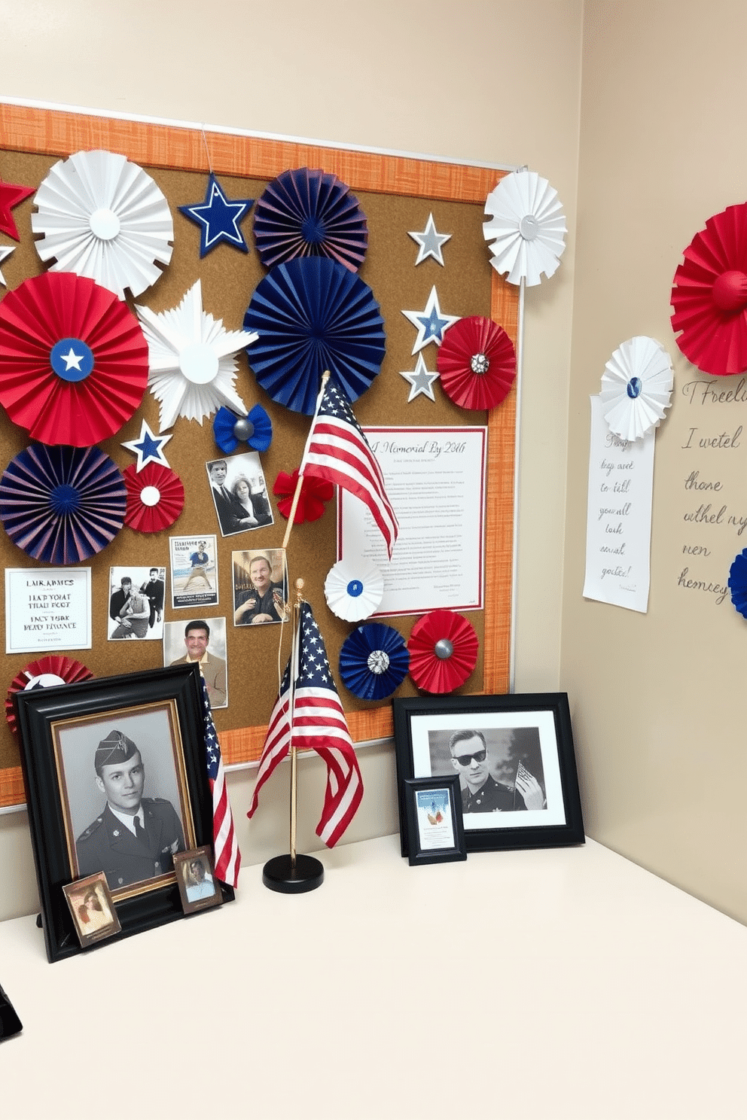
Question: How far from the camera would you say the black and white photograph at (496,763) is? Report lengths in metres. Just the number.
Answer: 2.03

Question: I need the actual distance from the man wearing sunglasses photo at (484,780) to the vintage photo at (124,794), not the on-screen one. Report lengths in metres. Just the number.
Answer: 0.55

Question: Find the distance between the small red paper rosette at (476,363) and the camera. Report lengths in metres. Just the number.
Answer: 2.00

